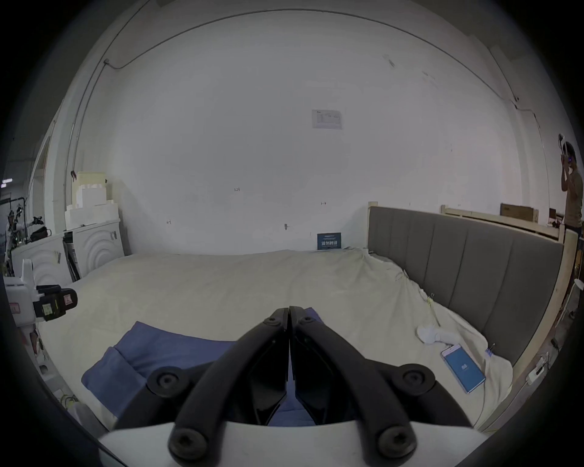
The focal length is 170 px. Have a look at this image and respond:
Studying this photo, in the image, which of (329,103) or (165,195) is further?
(165,195)

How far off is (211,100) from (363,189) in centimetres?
138.7

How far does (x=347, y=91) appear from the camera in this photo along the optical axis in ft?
3.32

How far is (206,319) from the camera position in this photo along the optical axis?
0.47 metres

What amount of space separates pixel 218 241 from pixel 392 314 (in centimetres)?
118.7

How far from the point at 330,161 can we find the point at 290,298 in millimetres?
952

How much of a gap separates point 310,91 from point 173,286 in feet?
5.03

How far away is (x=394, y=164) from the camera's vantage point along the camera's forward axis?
44.48 inches

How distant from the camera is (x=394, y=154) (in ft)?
3.66

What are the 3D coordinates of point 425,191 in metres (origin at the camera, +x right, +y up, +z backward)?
(1.142, 0.367, -1.167)

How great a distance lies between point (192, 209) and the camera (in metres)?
1.18

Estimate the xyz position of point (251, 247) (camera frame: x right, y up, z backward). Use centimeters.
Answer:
(-29.8, -9.8, -123.8)

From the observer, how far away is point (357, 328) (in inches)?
16.29

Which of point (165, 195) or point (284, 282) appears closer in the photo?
point (284, 282)

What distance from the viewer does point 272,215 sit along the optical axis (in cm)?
120.0

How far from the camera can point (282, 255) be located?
3.591ft

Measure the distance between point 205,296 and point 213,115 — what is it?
1.27 metres

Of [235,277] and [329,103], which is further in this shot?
[329,103]

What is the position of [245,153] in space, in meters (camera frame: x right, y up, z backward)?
(-0.330, 0.570, -1.113)

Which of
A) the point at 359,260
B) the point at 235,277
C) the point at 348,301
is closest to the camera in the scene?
the point at 348,301

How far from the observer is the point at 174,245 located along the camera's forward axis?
123.3 centimetres

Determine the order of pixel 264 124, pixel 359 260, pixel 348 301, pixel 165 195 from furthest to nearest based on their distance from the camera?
1. pixel 165 195
2. pixel 264 124
3. pixel 359 260
4. pixel 348 301

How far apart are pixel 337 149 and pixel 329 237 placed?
640mm
